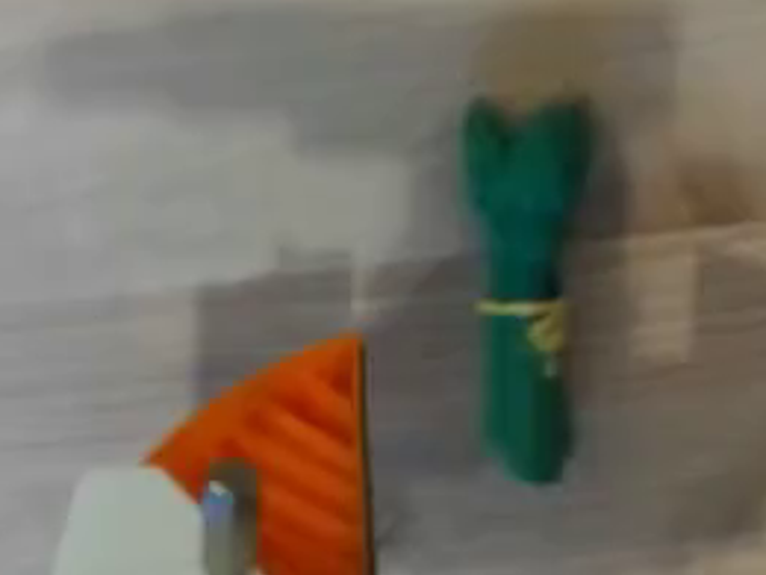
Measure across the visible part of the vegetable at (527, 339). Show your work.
Real size ≈ 10.3 cm
Endpoints: (527, 98), (527, 482)
Apparent size = 482 - 98 = 384 px
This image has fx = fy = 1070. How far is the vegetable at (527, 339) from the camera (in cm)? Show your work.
Depth = focal length × real size / apparent size = 1070 × 10.3 / 384 = 28.7 cm
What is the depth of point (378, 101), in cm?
28.9
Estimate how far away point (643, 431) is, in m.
0.301
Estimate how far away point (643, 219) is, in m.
0.295
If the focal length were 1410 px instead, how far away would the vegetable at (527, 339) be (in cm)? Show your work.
Depth = focal length × real size / apparent size = 1410 × 10.3 / 384 = 37.8 cm
